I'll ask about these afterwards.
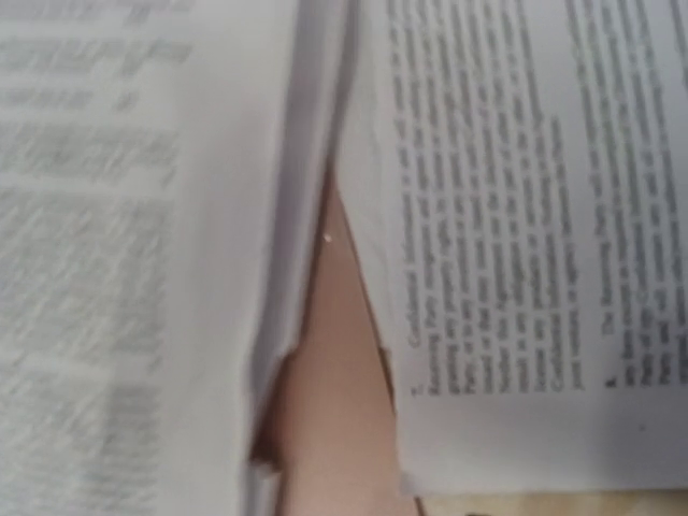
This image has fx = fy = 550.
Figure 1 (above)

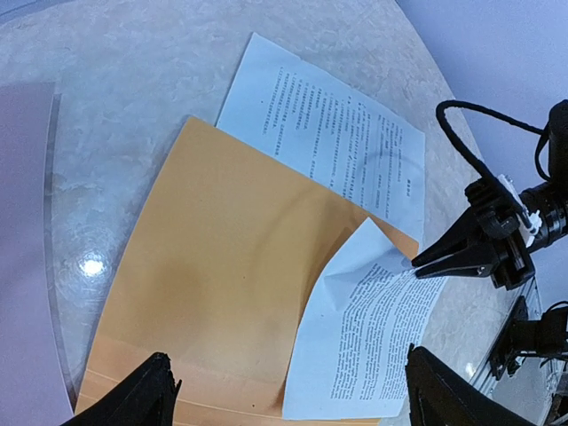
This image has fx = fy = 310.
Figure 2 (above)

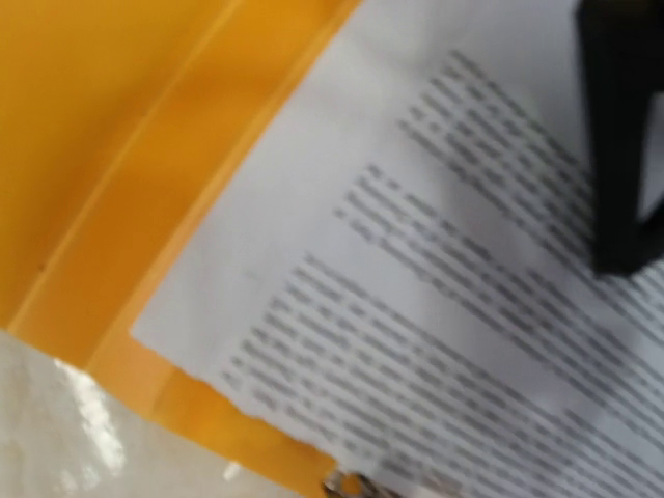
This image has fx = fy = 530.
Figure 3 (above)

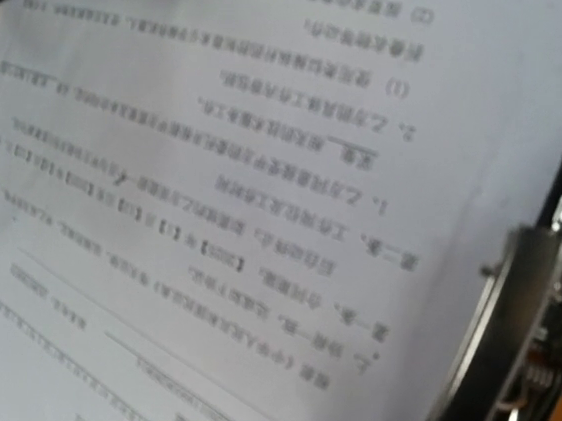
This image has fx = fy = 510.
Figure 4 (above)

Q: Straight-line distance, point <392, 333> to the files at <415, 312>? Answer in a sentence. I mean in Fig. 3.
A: The distance from point <392, 333> to the files at <415, 312> is 8 mm.
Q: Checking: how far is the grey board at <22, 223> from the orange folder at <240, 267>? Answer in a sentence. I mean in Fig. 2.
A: Between the grey board at <22, 223> and the orange folder at <240, 267>, the distance is 184 mm.
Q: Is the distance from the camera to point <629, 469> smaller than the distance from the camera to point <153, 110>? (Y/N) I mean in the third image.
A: N
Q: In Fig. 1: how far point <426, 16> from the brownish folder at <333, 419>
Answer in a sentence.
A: As the crow flies, point <426, 16> to the brownish folder at <333, 419> is 114 mm.
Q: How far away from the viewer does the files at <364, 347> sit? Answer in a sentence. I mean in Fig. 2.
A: The range from the camera to the files at <364, 347> is 305 mm.
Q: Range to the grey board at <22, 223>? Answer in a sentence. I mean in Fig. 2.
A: The distance from the camera to the grey board at <22, 223> is 174 mm.
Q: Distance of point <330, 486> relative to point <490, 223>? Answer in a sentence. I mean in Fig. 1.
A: The straight-line distance between point <490, 223> and point <330, 486> is 86 mm.
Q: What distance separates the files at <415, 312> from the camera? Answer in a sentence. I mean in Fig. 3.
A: The distance from the camera to the files at <415, 312> is 132 mm.
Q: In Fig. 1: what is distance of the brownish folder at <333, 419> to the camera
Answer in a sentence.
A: In camera coordinates, the brownish folder at <333, 419> has a depth of 150 mm.
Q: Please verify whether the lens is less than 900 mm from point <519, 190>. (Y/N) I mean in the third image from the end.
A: Y
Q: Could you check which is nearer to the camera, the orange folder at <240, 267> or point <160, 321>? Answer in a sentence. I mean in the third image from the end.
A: Weighing the orange folder at <240, 267> against point <160, 321> for camera distance, the nearer is point <160, 321>.
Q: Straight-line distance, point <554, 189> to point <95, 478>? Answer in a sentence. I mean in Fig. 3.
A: The direct distance between point <554, 189> and point <95, 478> works out to 145 mm.
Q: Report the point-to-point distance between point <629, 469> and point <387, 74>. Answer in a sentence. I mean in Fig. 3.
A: As the crow flies, point <629, 469> to point <387, 74> is 148 mm.
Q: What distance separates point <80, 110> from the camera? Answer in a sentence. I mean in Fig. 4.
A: The camera depth at point <80, 110> is 164 mm.
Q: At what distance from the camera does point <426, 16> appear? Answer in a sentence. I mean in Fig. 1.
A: Relative to the camera, point <426, 16> sits at a depth of 141 mm.
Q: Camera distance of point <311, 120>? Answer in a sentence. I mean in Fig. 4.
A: The camera depth at point <311, 120> is 129 mm.
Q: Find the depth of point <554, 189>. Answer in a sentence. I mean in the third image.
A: The camera depth at point <554, 189> is 132 mm.
